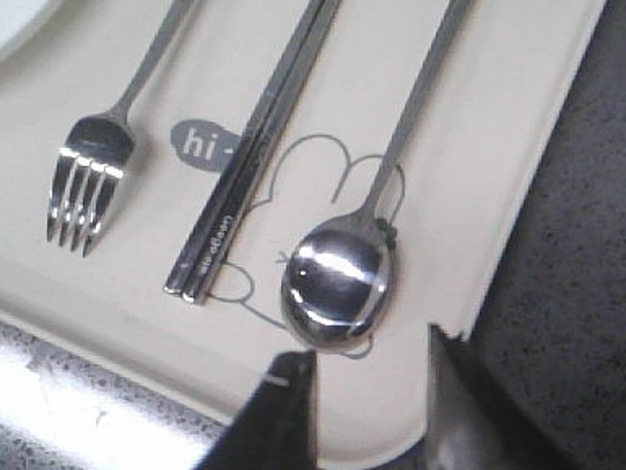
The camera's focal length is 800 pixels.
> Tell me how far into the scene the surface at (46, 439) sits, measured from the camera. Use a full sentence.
The photo places the surface at (46, 439) at a depth of 28.6 centimeters.
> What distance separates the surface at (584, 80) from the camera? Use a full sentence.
The surface at (584, 80) appears at a camera distance of 29.2 centimeters.
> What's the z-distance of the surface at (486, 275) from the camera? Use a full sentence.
The surface at (486, 275) lies at roughly 26.9 centimeters from the camera.
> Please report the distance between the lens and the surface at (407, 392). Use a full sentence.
The estimated depth of the surface at (407, 392) from the camera is 27.5 centimeters.
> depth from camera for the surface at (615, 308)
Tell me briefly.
The surface at (615, 308) sits 27.5 centimeters from the camera.
